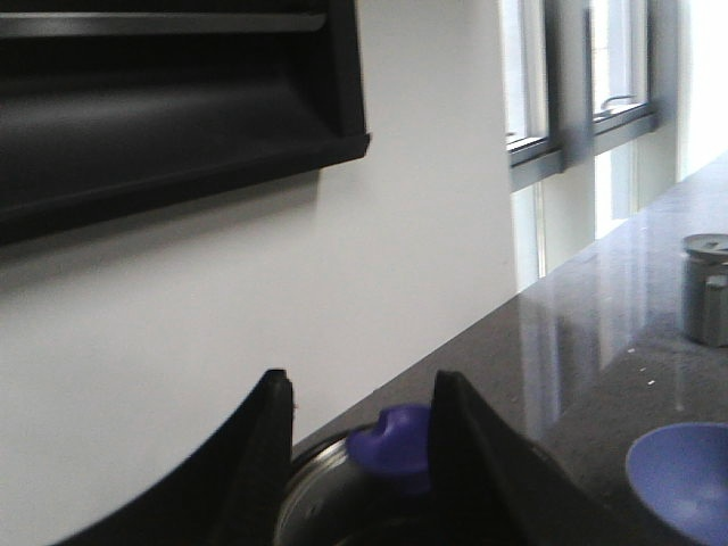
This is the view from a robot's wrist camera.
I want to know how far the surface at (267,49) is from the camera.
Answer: Roughly 0.481 meters
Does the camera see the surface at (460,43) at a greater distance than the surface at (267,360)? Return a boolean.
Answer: True
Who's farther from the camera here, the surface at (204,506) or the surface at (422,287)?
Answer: The surface at (422,287)
